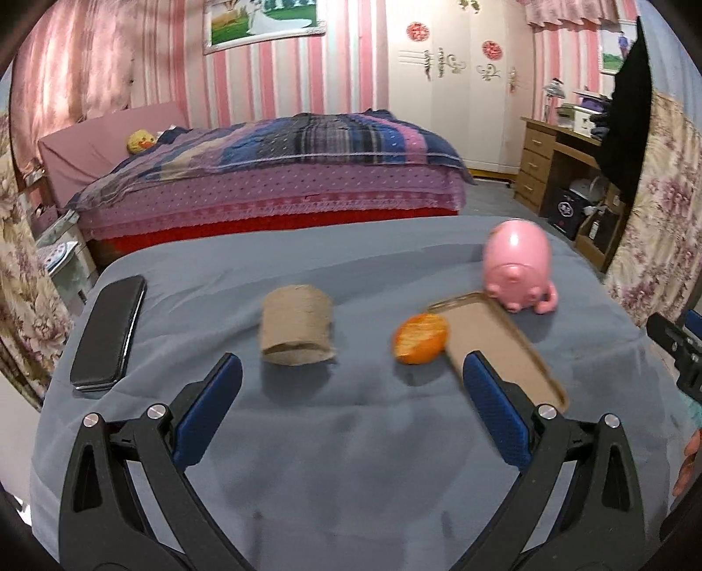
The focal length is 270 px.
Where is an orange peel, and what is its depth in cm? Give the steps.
Position in the image: (421, 338)
Endpoints: (420, 313), (420, 364)
Span in the image = 364 - 313 = 51 px
Real span: about 3.8 cm
Distance from the camera = focal length * real span / span in the image = 270 * 3.8 / 51 = 20.1 cm
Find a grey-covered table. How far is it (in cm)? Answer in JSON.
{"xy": [351, 461], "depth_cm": 13.7}
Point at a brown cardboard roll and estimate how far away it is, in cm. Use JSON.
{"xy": [297, 326], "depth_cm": 18.3}
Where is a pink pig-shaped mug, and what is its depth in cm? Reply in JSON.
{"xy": [517, 272], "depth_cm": 20.5}
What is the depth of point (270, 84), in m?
2.21
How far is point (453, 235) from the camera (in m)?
0.33
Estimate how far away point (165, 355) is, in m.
0.18
